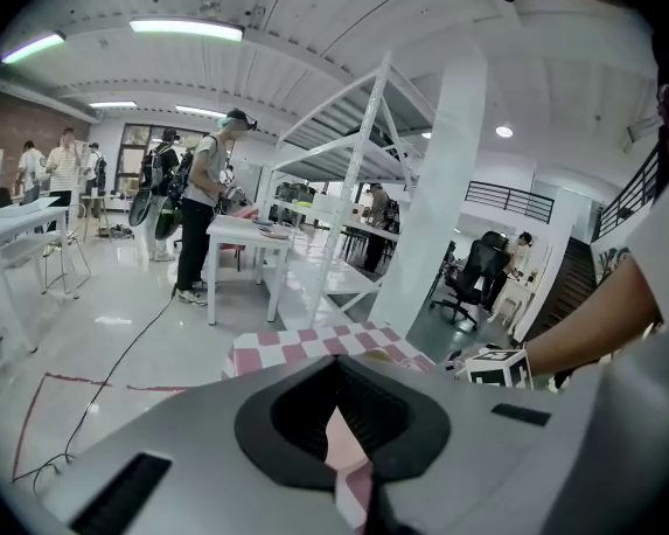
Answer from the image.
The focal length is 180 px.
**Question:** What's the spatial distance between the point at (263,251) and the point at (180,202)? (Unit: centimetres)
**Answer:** 102.7 cm

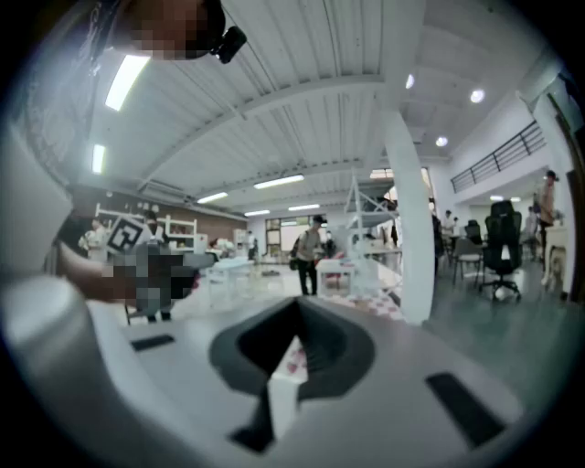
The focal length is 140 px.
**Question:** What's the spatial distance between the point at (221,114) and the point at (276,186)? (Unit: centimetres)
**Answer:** 282.1 cm

